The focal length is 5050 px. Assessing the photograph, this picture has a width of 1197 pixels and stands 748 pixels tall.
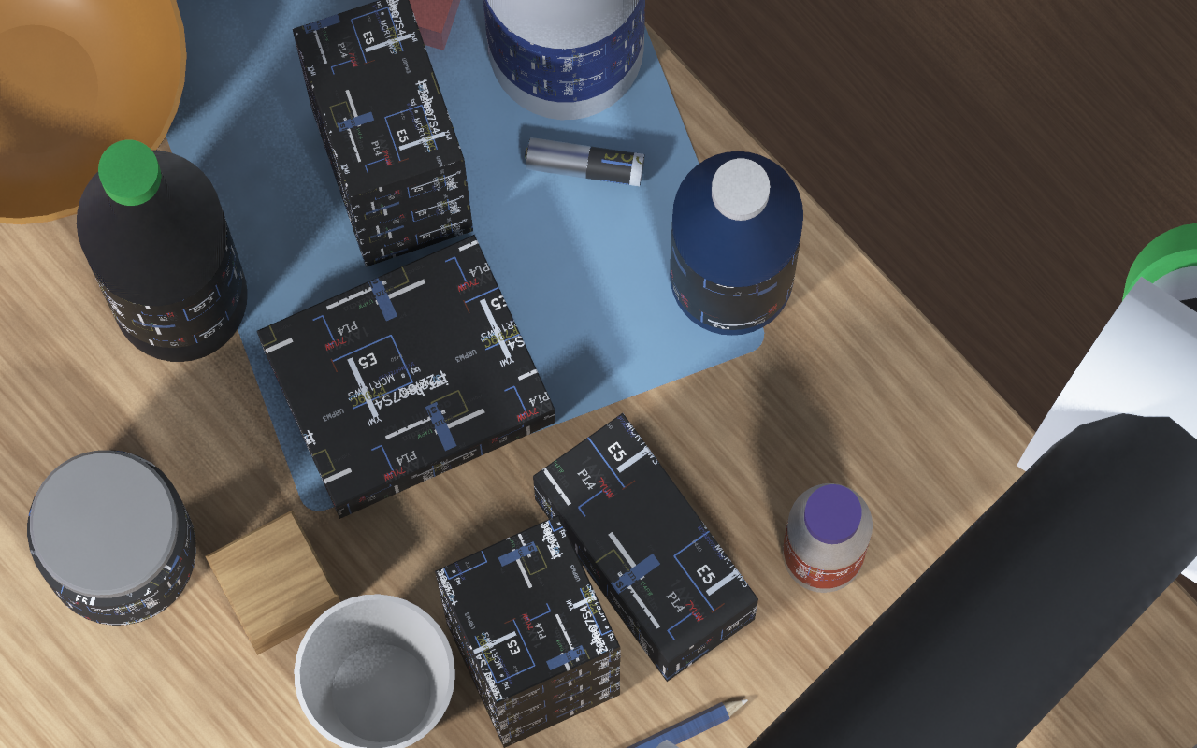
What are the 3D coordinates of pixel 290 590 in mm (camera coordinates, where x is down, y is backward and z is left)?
(117, -2734, 167)

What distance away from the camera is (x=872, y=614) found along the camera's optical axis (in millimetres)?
2784

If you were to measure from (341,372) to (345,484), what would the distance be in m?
0.062

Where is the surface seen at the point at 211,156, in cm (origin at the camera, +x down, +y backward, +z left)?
(-12.2, -283.5, 21.7)

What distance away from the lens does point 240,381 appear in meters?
2.811

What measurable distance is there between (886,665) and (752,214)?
56.5 centimetres

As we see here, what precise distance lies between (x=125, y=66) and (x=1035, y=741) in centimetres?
63.2

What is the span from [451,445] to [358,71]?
22.4 centimetres

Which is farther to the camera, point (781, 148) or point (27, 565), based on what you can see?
point (781, 148)

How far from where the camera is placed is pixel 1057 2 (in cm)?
352.1

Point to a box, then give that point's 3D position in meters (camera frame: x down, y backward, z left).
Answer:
(407,376), at (0.001, -2.767, 0.105)

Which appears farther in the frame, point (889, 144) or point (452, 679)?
point (889, 144)

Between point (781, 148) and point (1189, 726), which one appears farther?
point (781, 148)

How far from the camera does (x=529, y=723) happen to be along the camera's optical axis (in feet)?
8.917

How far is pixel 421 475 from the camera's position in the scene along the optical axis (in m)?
2.777

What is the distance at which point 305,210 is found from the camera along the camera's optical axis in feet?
9.281

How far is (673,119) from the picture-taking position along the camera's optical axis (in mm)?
2838

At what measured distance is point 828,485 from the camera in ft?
8.742
